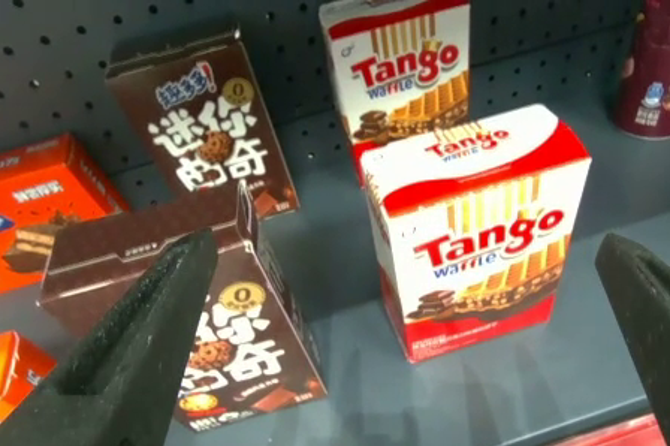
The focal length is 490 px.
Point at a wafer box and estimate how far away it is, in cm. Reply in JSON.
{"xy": [473, 186], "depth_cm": 21.6}
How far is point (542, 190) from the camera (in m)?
0.228
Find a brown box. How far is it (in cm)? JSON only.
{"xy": [180, 80], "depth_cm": 31.9}
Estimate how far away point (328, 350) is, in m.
0.338
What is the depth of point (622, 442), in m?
0.285
